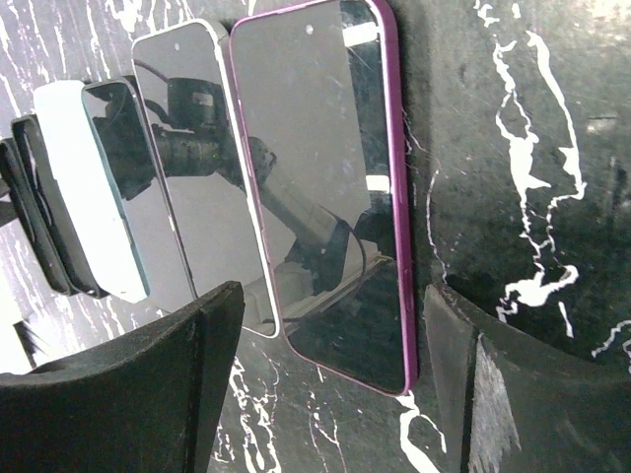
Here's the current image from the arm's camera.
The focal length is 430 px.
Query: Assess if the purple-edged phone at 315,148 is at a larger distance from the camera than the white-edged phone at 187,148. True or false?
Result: false
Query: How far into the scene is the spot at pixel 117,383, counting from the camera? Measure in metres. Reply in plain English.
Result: The camera sees the spot at pixel 117,383 at a depth of 0.073 metres.
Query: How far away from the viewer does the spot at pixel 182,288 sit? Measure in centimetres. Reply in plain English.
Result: The distance between the lens and the spot at pixel 182,288 is 27.0 centimetres.
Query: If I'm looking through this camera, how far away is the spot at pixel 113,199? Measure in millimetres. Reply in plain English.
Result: The z-distance from the camera to the spot at pixel 113,199 is 294 millimetres.
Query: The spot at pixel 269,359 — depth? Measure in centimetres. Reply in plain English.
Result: The spot at pixel 269,359 is at a depth of 24.1 centimetres.
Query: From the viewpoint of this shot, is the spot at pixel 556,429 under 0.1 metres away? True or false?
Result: true
